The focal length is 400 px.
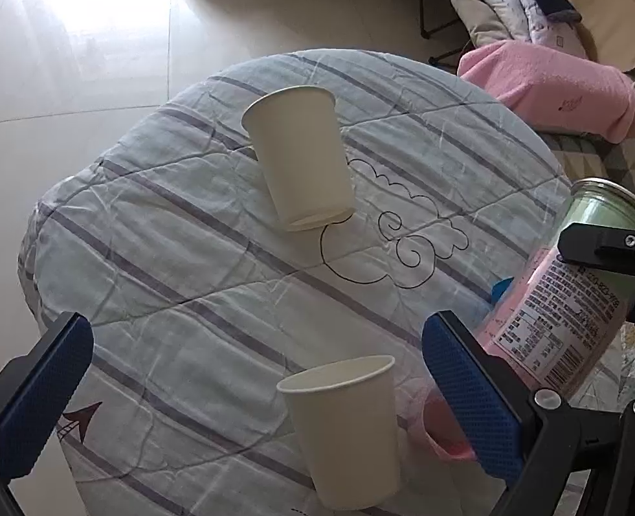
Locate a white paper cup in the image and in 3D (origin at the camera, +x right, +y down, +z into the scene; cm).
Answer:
(345, 428), at (1.7, 9.2, 20.2)

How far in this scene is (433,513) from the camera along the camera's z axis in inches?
10.04

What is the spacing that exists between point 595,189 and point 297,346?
0.208m

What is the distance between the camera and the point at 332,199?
0.834 feet

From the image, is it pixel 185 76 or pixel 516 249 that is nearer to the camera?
pixel 516 249

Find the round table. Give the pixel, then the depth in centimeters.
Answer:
[167,279], 25.6 centimeters

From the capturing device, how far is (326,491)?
0.208 meters

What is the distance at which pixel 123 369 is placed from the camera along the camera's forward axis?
0.761 ft

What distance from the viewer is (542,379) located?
0.151 m

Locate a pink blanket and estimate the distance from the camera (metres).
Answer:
(555,91), 0.739 metres

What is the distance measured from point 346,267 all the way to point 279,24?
1.346 meters

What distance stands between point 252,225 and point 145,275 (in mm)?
85

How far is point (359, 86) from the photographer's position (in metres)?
0.352

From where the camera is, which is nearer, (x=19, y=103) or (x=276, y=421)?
(x=276, y=421)

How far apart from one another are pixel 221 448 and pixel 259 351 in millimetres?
72

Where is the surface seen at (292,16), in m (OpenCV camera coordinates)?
(-0.072, -0.924, 1.337)

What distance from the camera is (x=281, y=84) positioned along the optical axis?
33.0 centimetres

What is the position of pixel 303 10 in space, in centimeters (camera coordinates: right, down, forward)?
(-2.8, -97.4, 136.5)

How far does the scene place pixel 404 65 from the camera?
381 millimetres
